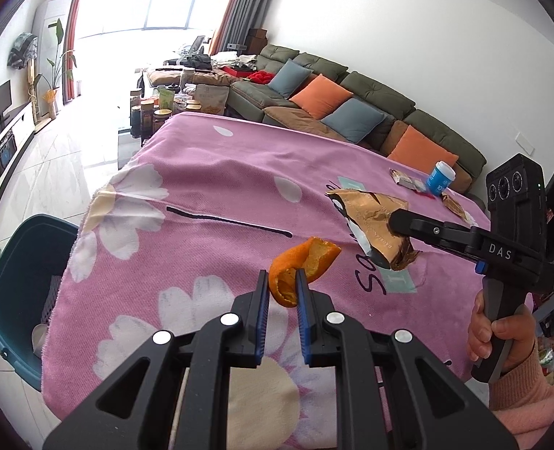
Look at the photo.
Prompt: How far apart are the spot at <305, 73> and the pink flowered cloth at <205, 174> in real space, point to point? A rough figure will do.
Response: approximately 81 inches

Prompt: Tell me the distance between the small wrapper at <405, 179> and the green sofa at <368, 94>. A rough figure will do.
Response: approximately 61 inches

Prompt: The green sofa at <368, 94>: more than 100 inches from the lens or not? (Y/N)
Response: N

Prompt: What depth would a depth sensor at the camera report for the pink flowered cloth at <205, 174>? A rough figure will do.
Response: approximately 8 inches

